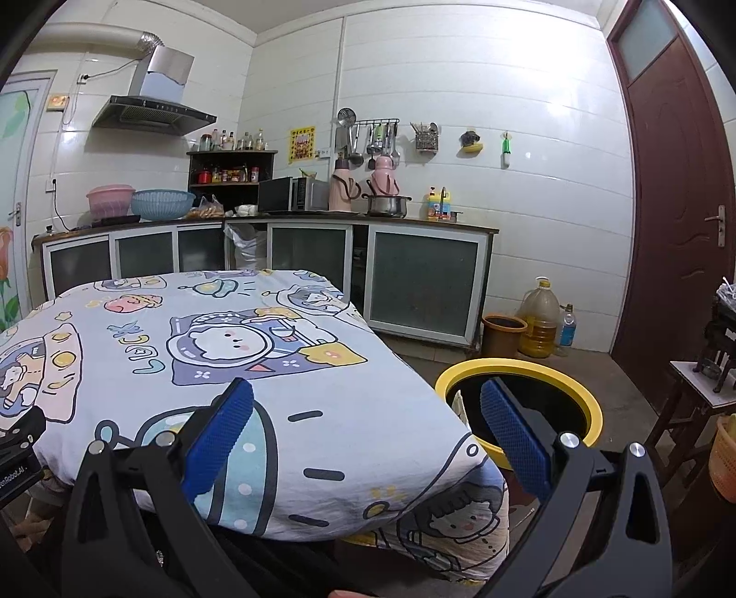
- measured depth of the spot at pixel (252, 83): 2.16 m.
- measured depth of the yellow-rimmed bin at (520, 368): 0.46 m.
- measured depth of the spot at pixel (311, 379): 0.30 m.
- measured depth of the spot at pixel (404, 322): 1.54 m.
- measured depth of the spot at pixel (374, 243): 1.49 m.
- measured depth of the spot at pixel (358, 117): 1.90 m.
